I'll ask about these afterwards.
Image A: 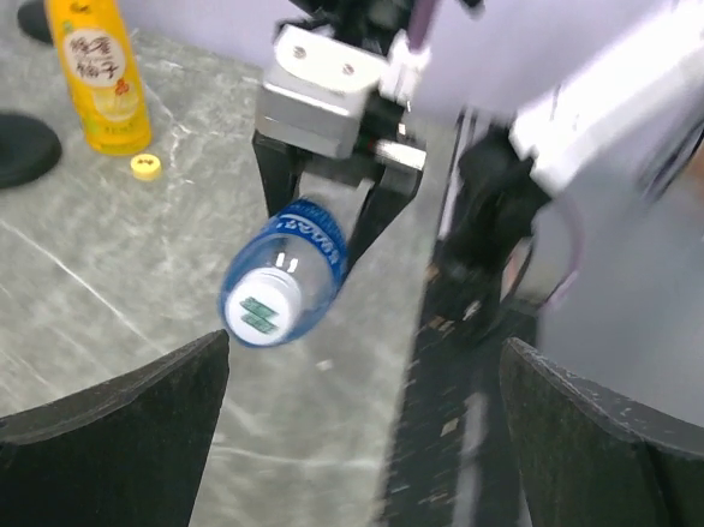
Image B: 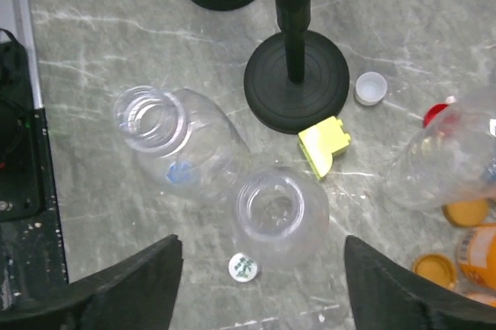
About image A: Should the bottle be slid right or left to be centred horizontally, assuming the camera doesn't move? Right
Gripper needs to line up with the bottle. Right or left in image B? Right
